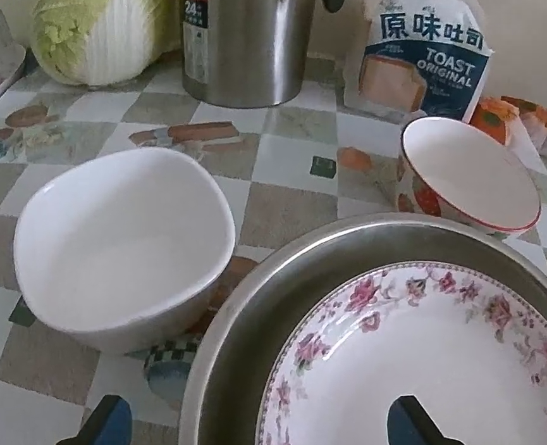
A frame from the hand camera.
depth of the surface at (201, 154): 31.5 centimetres
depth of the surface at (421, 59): 31.9 centimetres
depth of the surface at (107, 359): 19.5 centimetres
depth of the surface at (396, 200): 28.0 centimetres
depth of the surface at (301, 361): 15.7 centimetres
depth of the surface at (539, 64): 42.0 centimetres
